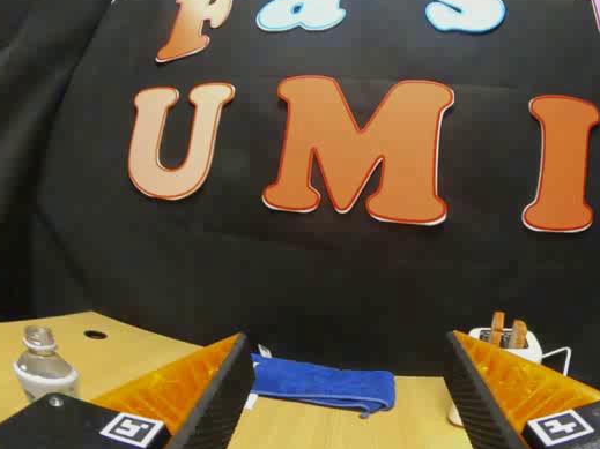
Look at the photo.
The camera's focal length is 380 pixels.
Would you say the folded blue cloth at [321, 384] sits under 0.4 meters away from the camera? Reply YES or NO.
NO.
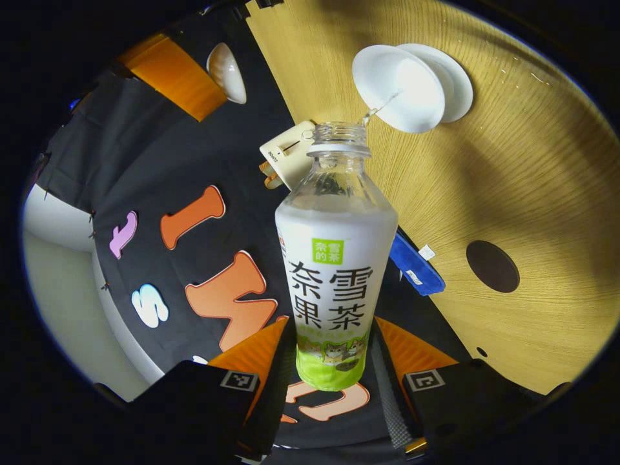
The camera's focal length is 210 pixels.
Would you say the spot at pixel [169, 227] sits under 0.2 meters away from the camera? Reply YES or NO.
NO.
